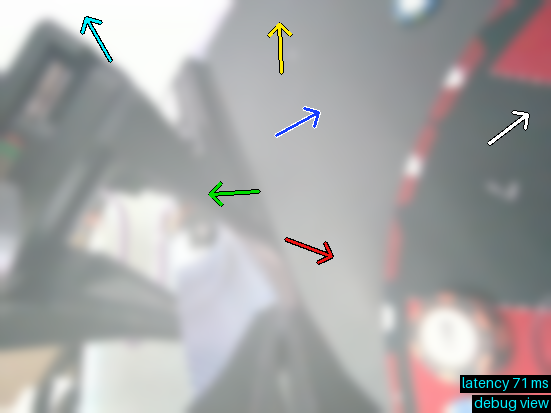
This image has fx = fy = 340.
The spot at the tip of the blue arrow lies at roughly 30 cm from the camera.
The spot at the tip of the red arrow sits 25 cm from the camera.
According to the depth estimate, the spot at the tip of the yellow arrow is 40 cm from the camera.
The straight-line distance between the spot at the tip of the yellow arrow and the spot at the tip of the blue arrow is 17 cm.
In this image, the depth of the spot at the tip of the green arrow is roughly 12 cm.
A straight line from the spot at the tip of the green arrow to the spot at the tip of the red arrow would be 15 cm long.
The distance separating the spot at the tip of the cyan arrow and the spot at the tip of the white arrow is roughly 62 cm.
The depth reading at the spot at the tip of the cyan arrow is 54 cm.
